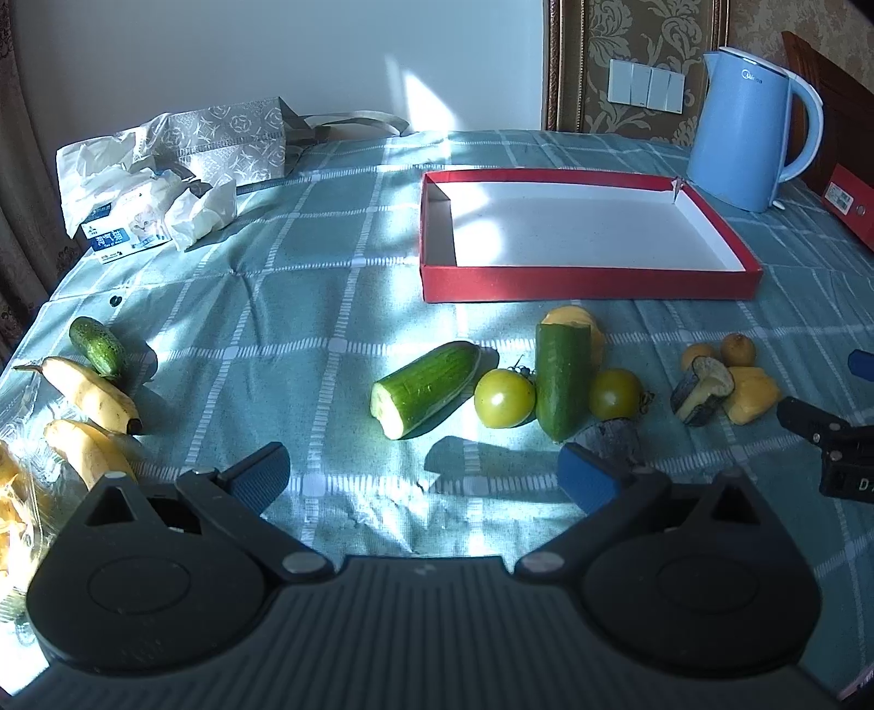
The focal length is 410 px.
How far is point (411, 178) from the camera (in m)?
0.48
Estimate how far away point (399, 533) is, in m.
0.19
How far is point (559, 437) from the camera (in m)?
0.22
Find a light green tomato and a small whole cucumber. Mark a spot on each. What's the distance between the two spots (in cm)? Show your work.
Light green tomato: at (502, 395), depth ≈ 22.0 cm
Small whole cucumber: at (92, 338), depth ≈ 27.1 cm
Gap across the image ≈ 33.6 cm
Depth gap = 27.1 - 22.0 = 5.1 cm
Total distance = √(gap across the image² + depth gap²) = √(33.6² + 5.1²) = 34.0 cm
